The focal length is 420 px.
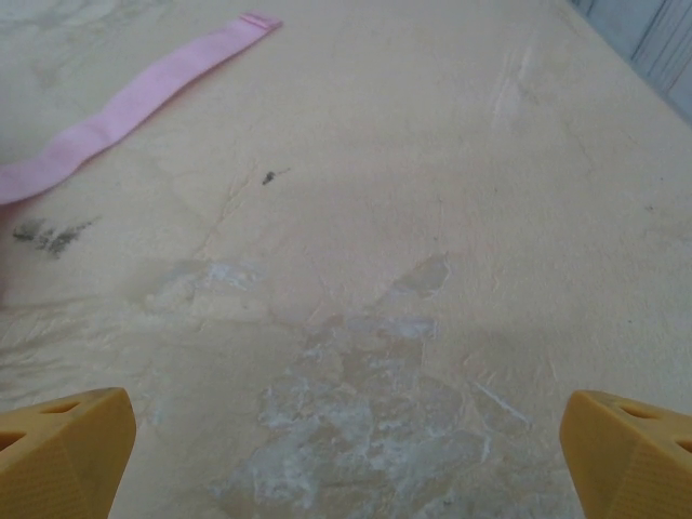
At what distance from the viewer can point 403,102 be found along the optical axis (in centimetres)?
23.1

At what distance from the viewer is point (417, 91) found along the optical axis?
237mm

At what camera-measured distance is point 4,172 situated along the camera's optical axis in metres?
0.200

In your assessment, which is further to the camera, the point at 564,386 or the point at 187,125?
the point at 187,125

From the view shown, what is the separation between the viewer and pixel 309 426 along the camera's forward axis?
134 mm

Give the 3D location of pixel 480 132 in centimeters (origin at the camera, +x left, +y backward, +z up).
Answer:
(-6.8, -21.6, 6.4)

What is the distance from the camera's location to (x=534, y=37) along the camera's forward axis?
26.6cm

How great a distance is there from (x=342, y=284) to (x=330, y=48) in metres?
0.174

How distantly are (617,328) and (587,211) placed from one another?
0.056 meters

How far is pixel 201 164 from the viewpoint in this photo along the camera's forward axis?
0.205 meters

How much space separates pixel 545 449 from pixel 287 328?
9.3 cm

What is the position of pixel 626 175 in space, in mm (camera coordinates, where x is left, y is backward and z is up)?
(-130, -195, 38)

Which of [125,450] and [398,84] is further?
[398,84]

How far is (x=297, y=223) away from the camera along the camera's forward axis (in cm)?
18.3

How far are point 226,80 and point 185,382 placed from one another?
179 mm

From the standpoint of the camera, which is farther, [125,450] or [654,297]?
[654,297]

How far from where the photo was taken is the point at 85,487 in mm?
80
